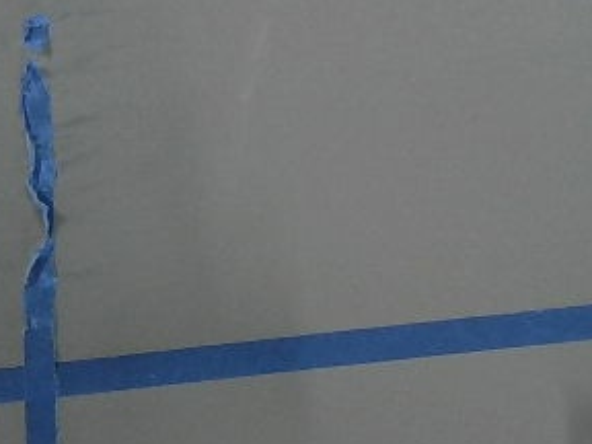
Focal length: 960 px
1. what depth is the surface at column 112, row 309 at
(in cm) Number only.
29.1
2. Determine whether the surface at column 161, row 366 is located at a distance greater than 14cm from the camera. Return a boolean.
True
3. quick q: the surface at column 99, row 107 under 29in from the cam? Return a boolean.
True
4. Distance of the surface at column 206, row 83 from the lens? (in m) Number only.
0.302
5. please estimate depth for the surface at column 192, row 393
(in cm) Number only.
28.4
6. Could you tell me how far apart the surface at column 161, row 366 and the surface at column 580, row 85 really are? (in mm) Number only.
153
